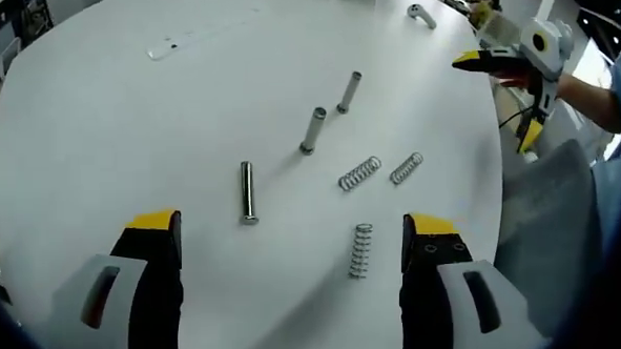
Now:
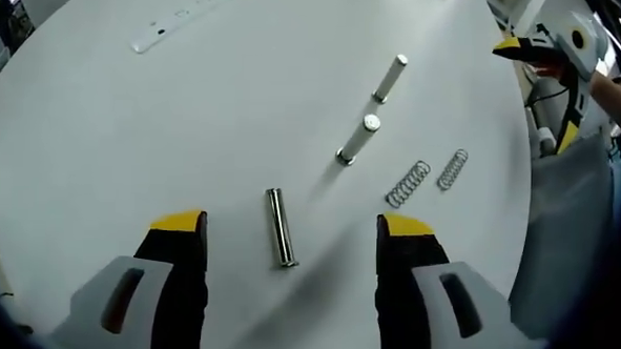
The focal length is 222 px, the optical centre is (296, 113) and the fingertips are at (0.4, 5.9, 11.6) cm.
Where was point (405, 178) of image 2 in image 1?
[357, 168]
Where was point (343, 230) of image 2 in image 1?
[299, 202]
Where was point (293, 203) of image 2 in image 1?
[259, 176]
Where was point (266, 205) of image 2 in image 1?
[239, 173]
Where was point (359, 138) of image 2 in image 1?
[313, 126]
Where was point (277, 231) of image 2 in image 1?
[246, 192]
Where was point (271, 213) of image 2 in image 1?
[242, 178]
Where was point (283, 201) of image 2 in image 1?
[252, 171]
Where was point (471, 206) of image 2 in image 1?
[425, 201]
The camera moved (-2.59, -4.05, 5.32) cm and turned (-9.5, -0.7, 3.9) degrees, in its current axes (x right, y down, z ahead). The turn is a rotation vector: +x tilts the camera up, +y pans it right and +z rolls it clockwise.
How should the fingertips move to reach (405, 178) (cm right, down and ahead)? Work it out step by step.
Match in image 1: (357, 168)
Lens distortion: too large to triangulate
Depth ≈ 17.0 cm
Right of the camera ≈ 9.4 cm
Down from the camera ≈ 5.6 cm
From the fingertips = (right, down, depth) - fingertips = (9.4, 5.6, 17.0) - (0.4, 5.9, 11.6) = (9.0, -0.3, 5.4) cm
If I closed now, would that point be between the fingertips? no
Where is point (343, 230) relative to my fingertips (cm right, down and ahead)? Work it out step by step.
Match in image 1: (299, 202)
Lens distortion: too large to triangulate
Depth ≈ 14.9 cm
Right of the camera ≈ 3.6 cm
Down from the camera ≈ 8.9 cm
From the fingertips = (right, down, depth) - fingertips = (3.6, 8.9, 14.9) - (0.4, 5.9, 11.6) = (3.2, 3.0, 3.3) cm
If I closed now, would that point be between the fingertips? no
